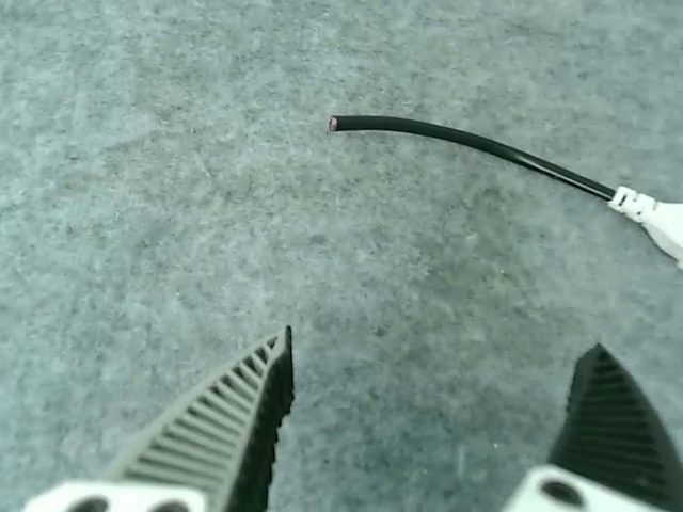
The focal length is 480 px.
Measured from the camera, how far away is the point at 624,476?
7.8cm

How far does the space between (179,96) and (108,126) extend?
31mm

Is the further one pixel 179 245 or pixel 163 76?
pixel 163 76

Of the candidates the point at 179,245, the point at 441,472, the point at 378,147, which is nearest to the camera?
the point at 441,472

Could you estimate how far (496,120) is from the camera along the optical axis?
20.5 centimetres

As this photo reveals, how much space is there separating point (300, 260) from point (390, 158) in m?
0.06

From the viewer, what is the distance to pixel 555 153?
0.20 meters

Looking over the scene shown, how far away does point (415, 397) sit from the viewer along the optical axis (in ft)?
0.53

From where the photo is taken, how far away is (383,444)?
0.16m

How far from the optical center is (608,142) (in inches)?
8.05

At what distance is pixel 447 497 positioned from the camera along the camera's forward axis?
5.99 inches

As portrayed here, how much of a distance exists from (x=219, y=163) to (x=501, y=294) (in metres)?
0.12

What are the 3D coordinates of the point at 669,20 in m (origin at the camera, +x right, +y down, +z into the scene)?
(0.161, -0.114, 0.233)

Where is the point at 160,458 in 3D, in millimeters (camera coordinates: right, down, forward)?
(-30, 34, 82)

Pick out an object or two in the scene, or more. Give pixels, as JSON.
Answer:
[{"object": "short black cord", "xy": [460, 137]}]

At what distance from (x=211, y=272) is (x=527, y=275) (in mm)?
117

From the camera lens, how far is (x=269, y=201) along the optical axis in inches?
7.30

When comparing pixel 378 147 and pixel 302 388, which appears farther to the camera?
pixel 378 147
